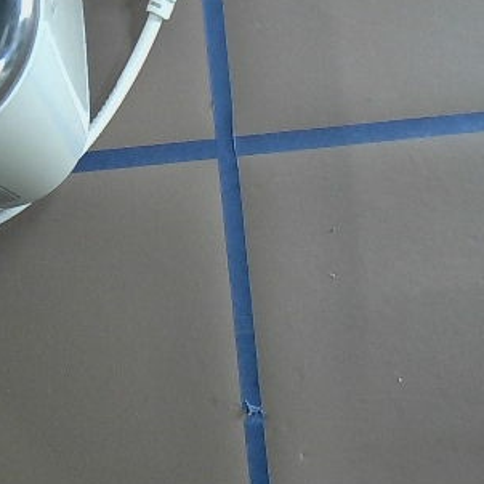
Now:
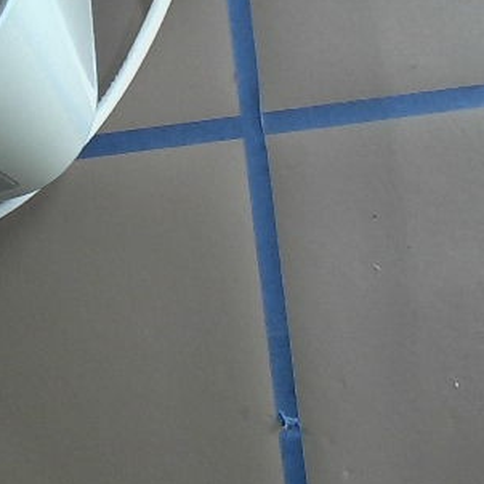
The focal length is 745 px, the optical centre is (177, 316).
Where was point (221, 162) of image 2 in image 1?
[198, 179]
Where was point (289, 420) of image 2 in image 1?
[253, 408]
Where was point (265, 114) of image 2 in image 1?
[237, 138]
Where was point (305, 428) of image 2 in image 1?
[267, 415]
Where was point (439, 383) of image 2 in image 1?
[385, 378]
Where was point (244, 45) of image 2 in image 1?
[220, 77]
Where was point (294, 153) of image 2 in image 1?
[262, 172]
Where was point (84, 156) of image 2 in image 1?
[76, 171]
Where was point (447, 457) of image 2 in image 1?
[391, 443]
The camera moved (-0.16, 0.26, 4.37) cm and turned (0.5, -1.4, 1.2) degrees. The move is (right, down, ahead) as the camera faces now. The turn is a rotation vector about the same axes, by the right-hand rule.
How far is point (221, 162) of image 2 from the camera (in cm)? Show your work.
Match in image 1: (198, 179)
Lens distortion: small
Corrected for the turn = (198, 179) rotated by (-0.5, 1.4, -1.2) degrees = (213, 185)
Disparity in y = 185 − 162 = 23 px
Pixels from centre = 185 − 316 = -131 px
Depth = (focal length × move down − pixels from centre × move ahead) / disparity = (745 × 0.26 − (-131) × 4.37) / 23 = (193.7 − (-572.47)) / 23 = 766.17 / 23 = 33.3 cm
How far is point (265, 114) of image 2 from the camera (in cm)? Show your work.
Match in image 1: (237, 138)
Lens distortion: small
Corrected for the turn = (237, 138) rotated by (-0.5, 1.4, -1.2) degrees = (252, 143)
Disparity in y = 143 − 114 = 29 px
Pixels from centre = 143 − 316 = -173 px
Depth = (focal length × move down − pixels from centre × move ahead) / disparity = (745 × 0.26 − (-173) × 4.37) / 29 = (193.7 − (-756.01)) / 29 = 949.71 / 29 = 32.7 cm
